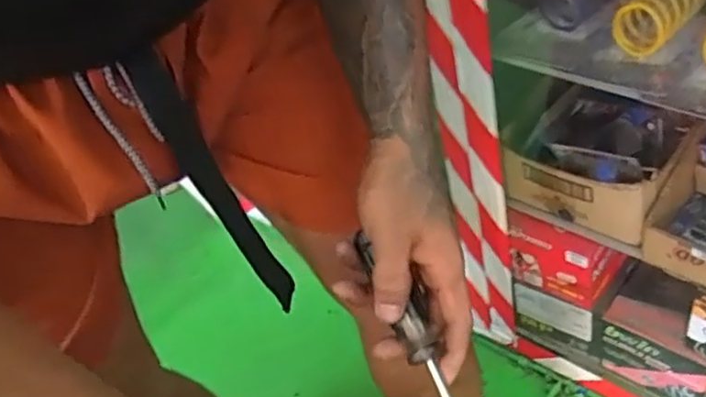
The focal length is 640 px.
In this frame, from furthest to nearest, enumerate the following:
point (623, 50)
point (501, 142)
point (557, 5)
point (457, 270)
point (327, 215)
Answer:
point (501, 142) → point (557, 5) → point (623, 50) → point (327, 215) → point (457, 270)

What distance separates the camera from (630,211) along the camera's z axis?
2.341 ft

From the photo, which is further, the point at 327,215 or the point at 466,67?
the point at 466,67

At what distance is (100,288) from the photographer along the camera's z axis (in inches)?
22.10

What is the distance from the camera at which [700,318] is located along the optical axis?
0.706 metres

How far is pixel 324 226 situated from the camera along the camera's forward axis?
0.559 metres

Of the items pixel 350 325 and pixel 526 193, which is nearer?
pixel 526 193

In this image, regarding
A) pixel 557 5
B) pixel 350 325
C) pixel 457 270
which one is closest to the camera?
pixel 457 270

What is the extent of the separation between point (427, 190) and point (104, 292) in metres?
0.293

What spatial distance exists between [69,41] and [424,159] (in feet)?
0.710

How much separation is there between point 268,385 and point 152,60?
797mm

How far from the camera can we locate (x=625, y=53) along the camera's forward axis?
0.658 metres

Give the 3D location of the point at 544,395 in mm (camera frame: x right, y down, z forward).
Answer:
(307, 318, 977)

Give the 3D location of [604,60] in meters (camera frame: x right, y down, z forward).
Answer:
(0.278, -0.155, 0.679)

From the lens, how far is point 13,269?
49.7 centimetres

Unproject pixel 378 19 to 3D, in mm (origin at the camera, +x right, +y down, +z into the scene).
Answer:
(20, -114, 426)

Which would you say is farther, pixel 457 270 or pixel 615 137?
pixel 615 137

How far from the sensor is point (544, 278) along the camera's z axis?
870mm

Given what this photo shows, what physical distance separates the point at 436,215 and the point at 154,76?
0.734 feet

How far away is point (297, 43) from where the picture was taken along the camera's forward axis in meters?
0.522

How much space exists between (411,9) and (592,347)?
640mm

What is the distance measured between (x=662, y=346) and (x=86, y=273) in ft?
2.160

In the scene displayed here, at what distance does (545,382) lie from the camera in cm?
98.6
